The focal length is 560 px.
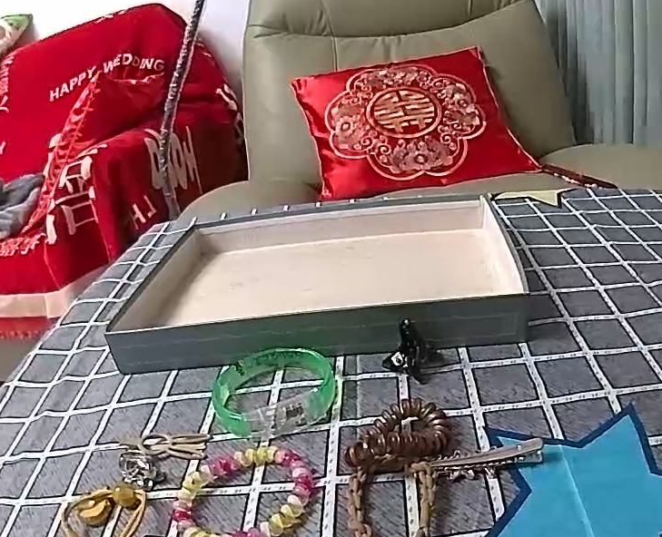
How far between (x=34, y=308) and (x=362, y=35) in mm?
959

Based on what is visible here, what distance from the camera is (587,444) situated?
24.8 cm

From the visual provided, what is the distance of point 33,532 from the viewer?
255 millimetres

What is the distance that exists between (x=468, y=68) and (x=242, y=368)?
101.6 cm

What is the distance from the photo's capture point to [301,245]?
1.769ft

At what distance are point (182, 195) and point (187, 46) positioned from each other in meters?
0.474

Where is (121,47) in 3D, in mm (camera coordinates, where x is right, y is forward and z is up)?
(-649, 1535, 693)

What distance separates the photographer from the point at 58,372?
0.412m

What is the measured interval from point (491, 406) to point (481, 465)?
50mm

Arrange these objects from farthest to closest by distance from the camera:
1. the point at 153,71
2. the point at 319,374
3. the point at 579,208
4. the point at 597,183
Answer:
1. the point at 153,71
2. the point at 597,183
3. the point at 579,208
4. the point at 319,374

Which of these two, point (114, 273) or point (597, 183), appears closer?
point (114, 273)

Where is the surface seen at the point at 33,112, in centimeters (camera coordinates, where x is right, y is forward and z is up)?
(-95.9, 157.2, 53.8)

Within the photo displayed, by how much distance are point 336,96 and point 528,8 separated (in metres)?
0.587

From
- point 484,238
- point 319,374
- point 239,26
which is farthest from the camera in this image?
point 239,26

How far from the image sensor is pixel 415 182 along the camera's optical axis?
0.996 m

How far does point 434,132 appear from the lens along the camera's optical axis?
3.396 ft

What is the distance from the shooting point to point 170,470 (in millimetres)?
283

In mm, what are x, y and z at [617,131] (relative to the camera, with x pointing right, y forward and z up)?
(663, 1190, 359)

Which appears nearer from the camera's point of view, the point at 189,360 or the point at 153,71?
the point at 189,360

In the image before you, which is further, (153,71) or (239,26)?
(239,26)

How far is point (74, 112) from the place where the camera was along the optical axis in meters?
1.156

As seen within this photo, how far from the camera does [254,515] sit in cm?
24.5

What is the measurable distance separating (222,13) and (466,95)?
1.021 meters
